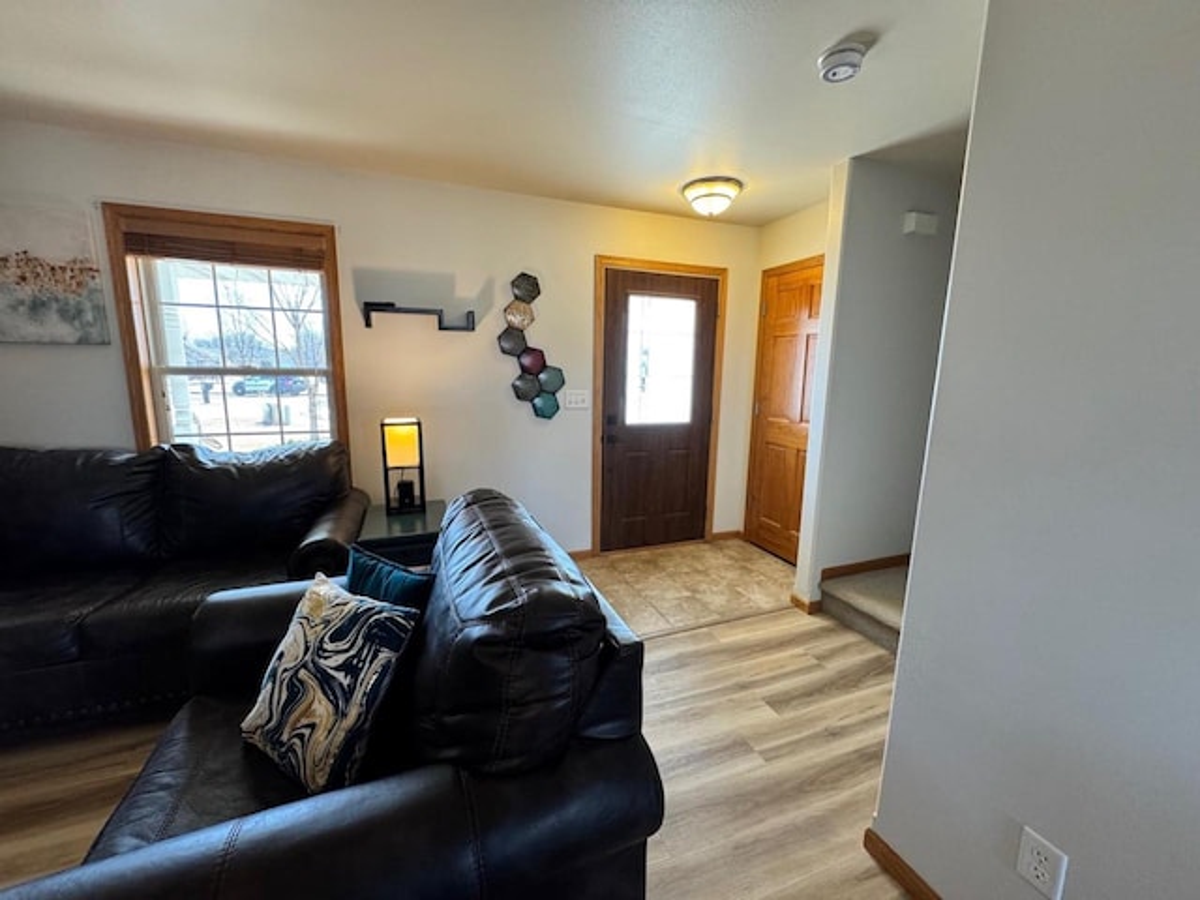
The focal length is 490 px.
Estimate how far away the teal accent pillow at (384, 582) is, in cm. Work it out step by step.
Opposite edges: (347, 566), (429, 597)
Physical size ~ 24.1 cm
Size in pixels = sqrt((429 - 347)**2 + (597 - 566)**2) = 88 px
Depth = focal length * physical size / size in pixels = 490 * 24.1 / 88 = 134.2 cm
